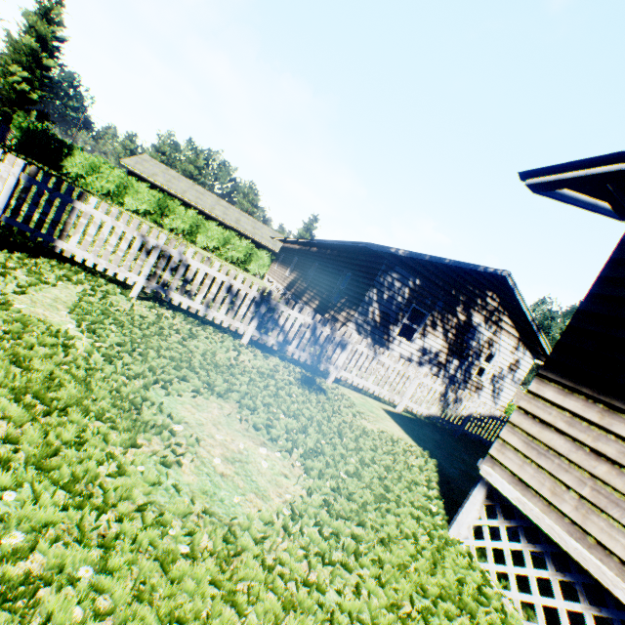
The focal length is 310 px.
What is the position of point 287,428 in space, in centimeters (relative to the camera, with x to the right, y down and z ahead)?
(-35, 161, 435)

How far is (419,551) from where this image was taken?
331 cm

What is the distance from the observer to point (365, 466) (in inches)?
180

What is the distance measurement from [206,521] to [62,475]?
1029mm

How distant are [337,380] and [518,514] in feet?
18.3

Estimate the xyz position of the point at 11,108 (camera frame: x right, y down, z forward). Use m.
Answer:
(-24.48, -16.54, 25.39)

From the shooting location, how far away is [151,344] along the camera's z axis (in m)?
4.57

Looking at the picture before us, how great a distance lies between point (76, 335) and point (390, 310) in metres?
10.8

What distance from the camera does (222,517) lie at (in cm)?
249

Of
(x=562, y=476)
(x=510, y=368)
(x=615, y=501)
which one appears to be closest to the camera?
(x=615, y=501)

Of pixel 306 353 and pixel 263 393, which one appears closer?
pixel 263 393

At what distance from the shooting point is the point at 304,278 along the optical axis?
20.0m

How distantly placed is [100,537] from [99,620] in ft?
1.49

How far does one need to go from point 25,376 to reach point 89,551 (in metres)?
1.68

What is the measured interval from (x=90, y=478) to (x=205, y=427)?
1402 millimetres

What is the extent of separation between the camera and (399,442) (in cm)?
641

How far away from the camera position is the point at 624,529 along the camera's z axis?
278 cm

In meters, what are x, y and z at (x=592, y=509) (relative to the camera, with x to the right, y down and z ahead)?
(2.69, 1.89, 3.01)

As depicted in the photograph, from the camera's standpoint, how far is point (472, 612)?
2.85 meters

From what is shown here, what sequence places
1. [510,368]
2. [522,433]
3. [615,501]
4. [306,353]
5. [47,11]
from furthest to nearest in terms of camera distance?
[47,11]
[510,368]
[306,353]
[522,433]
[615,501]

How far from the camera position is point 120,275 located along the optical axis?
626cm

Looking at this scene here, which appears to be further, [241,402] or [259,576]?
[241,402]

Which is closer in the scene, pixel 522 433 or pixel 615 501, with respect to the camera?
pixel 615 501
